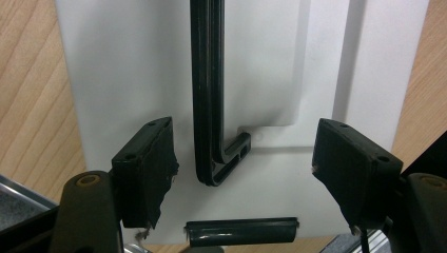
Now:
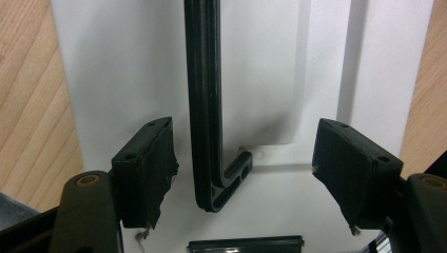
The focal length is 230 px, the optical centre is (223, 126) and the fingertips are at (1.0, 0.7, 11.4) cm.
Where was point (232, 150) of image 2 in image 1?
[232, 131]
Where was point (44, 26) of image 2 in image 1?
[42, 2]
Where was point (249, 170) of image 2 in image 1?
[247, 150]
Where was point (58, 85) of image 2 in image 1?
[56, 63]
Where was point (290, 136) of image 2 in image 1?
[288, 119]
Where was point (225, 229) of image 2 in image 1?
[222, 209]
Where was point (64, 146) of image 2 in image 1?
[62, 125]
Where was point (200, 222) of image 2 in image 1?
[199, 201]
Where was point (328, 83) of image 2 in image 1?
[326, 76]
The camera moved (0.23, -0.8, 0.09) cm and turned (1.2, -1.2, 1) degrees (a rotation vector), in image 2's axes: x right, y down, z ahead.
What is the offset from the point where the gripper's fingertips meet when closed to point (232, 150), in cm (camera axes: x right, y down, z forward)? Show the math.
In image 1: (232, 131)
Lens distortion: small
Corrected for the turn = (232, 131) rotated by (-1.2, 1.2, -1) degrees = (237, 136)
Disparity in y = 136 − 150 = -14 px
Pixels from centre = 136 − 126 = 10 px
Depth = (focal length × move down − pixels from centre × move ahead) / disparity = (230 × (-0.8) − 10 × 0.09) / (-14) = (-184 − 0.9) / (-14) = -184.9 / (-14) = 13.2 cm
Right of the camera = (x − centre x) × depth / focal length = (232 − 223) × 13.2 / 230 = 0.5 cm
Down from the camera = (y − centre y) × depth / focal length = (150 − 126) × 13.2 / 230 = 1.4 cm
Offset = (right, down, depth) − fingertips = (0.5, 1.4, 13.2) − (1.0, 0.7, 11.4) = (-0.5, 0.7, 1.8) cm
Between the fingers? no
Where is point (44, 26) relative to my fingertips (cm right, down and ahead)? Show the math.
In image 1: (42, 2)
Lens distortion: small
Corrected for the turn = (42, 2) rotated by (-1.2, 1.2, -1) degrees = (50, 13)
Disparity in y = 13 − 26 = -13 px
Pixels from centre = 13 − 126 = -113 px
Depth = (focal length × move down − pixels from centre × move ahead) / disparity = (230 × (-0.8) − (-113) × 0.09) / (-13) = (-184 − (-10.17)) / (-13) = -173.83 / (-13) = 13.4 cm
Right of the camera ≈ -10.6 cm
Down from the camera ≈ -5.9 cm
Offset = (right, down, depth) − fingertips = (-10.6, -5.9, 13.4) − (1.0, 0.7, 11.4) = (-11.6, -6.6, 2.0) cm
Between the fingers? no
